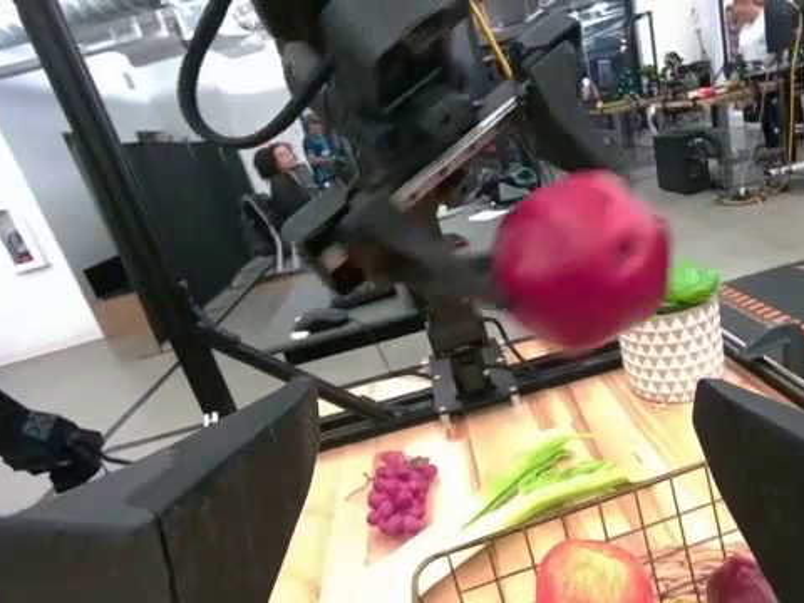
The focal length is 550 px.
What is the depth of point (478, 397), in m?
0.80
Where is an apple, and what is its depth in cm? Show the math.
Location: (590, 570)
Endpoints: (538, 572), (647, 572)
Apparent size = 647 - 538 = 109 px
Actual size ≈ 6.8 cm
Depth = focal length · actual size / apparent size = 550 · 6.8 / 109 = 34.3 cm
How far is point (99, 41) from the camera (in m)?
4.54
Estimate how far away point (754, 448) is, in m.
0.09
